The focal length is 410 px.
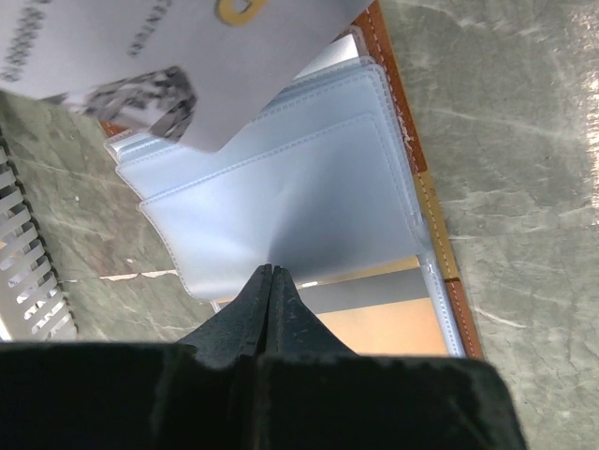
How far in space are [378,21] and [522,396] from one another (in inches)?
6.15

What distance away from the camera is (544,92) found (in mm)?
114

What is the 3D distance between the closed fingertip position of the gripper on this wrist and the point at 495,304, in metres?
0.08

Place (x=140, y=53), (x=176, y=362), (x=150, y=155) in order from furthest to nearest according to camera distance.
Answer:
(x=150, y=155)
(x=140, y=53)
(x=176, y=362)

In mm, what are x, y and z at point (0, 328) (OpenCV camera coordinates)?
(-131, 45, 172)

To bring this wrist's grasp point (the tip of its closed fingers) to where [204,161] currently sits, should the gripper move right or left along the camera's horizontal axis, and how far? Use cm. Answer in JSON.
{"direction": "left", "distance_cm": 2.3}

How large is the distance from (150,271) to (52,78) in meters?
0.13

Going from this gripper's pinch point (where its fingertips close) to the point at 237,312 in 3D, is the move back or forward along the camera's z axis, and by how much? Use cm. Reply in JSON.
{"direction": "back", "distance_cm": 5.2}

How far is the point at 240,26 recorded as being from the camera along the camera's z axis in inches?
3.03

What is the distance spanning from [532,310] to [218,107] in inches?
5.16

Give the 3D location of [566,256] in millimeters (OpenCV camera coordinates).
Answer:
(89, 10, 135)

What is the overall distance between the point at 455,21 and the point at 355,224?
2.56 inches

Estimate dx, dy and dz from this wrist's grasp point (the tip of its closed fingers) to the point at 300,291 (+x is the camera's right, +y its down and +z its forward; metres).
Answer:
(0.009, 0.007, 0.005)

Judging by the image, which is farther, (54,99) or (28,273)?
(28,273)

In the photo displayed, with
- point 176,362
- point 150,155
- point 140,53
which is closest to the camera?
point 176,362

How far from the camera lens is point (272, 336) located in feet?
0.27

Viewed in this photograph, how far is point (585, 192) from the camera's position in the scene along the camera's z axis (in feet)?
0.41

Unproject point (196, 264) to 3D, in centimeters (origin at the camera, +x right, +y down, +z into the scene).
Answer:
(-4.0, 1.5, 15.5)

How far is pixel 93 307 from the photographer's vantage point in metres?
0.22

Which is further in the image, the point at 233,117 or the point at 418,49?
the point at 418,49

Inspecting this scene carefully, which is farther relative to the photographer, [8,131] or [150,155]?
[8,131]

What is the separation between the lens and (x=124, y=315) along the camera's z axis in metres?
0.21

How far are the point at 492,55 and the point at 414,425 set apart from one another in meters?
0.11

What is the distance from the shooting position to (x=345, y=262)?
141 millimetres

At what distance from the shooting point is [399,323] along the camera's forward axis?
15.3cm

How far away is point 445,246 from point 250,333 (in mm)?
86

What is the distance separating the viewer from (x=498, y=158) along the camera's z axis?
126 mm
